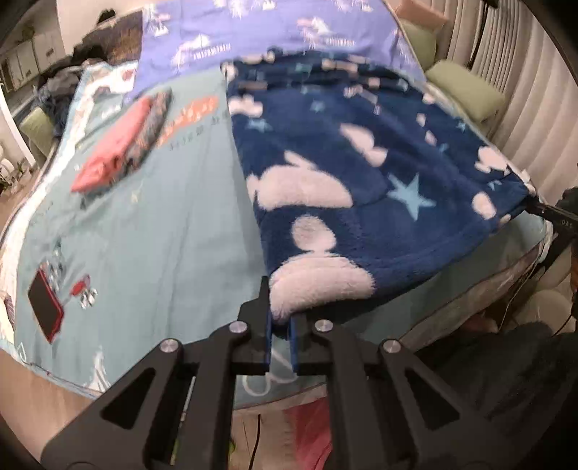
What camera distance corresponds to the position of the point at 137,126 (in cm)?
36.5

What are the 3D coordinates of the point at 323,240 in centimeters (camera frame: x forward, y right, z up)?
(13.6, 2.7, -0.7)

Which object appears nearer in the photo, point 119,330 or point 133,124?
point 119,330

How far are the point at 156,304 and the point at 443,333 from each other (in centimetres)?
28.0

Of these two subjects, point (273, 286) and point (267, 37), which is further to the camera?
point (267, 37)

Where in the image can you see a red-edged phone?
(45, 307)

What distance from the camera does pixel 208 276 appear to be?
0.184 metres

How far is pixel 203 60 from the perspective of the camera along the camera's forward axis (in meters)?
0.640

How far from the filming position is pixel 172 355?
0.195ft

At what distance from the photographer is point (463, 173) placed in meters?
0.202

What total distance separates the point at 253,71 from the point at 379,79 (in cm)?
25.1

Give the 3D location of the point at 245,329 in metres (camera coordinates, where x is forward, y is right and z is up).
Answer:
(0.075, -0.013, -0.037)

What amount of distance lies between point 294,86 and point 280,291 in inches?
13.78

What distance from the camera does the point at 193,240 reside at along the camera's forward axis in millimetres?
206

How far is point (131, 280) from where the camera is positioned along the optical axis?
213mm

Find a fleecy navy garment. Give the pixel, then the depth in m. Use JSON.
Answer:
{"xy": [361, 173], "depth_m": 0.189}

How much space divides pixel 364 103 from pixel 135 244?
37.1 centimetres

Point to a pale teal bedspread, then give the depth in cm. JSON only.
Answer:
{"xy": [173, 223], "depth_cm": 22.5}

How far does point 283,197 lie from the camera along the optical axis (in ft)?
0.509
